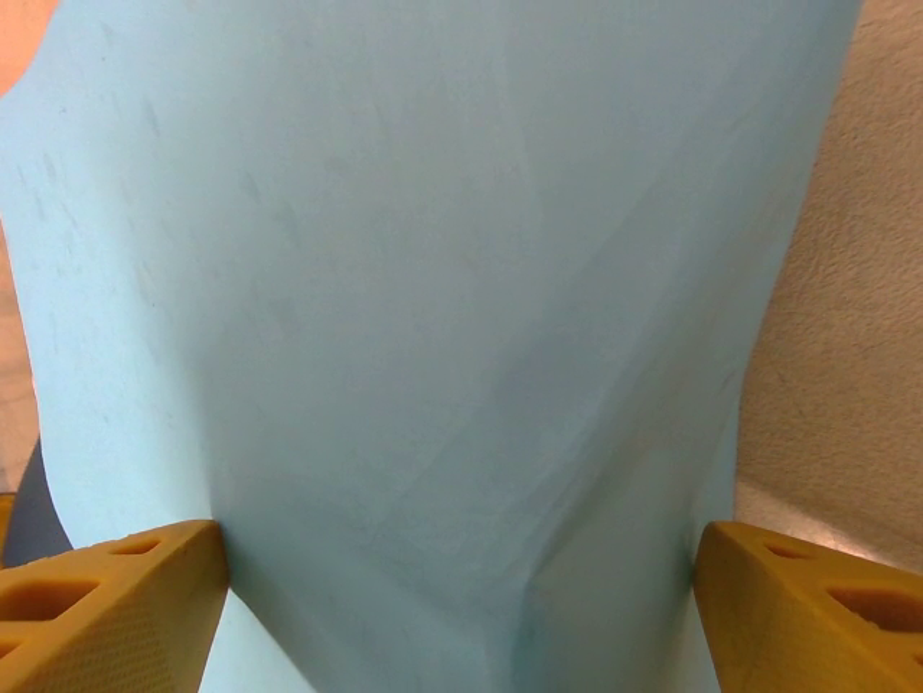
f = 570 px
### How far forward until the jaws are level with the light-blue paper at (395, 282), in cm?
1.5

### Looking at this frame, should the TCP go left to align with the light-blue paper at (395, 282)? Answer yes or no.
Yes

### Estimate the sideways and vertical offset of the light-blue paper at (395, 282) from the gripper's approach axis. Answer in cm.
left 1.1, then up 4.1

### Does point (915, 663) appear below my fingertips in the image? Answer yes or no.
Yes

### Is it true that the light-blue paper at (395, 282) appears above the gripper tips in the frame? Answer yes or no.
Yes

